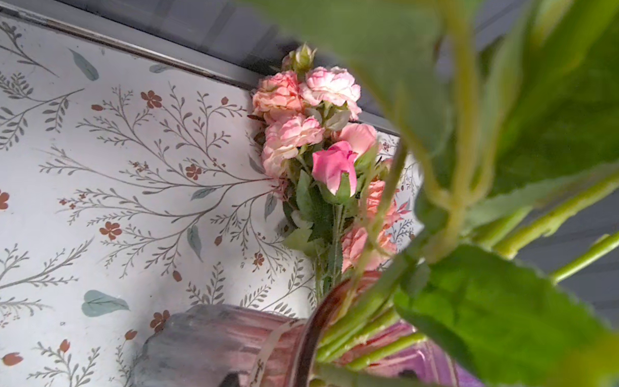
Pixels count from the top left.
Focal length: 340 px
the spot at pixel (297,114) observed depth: 383 mm
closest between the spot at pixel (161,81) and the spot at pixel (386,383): The spot at pixel (386,383)
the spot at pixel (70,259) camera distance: 263 mm
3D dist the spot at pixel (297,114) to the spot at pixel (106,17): 212 mm
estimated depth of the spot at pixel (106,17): 354 mm
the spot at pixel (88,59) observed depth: 313 mm
